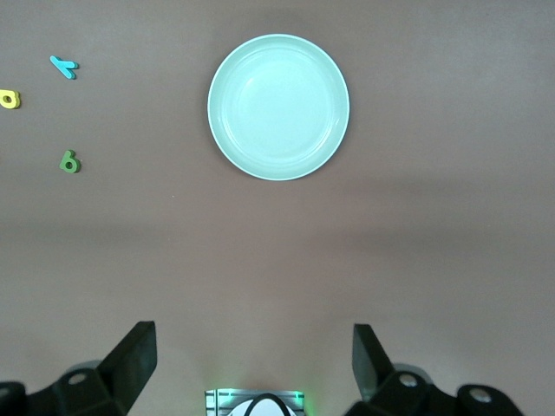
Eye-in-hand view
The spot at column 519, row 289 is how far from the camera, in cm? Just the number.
59.3

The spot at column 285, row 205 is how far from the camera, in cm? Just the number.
54.0

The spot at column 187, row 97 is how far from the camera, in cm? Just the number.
48.7

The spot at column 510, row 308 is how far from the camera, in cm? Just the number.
60.6

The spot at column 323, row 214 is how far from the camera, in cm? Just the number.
54.5

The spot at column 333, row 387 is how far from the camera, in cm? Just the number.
65.8

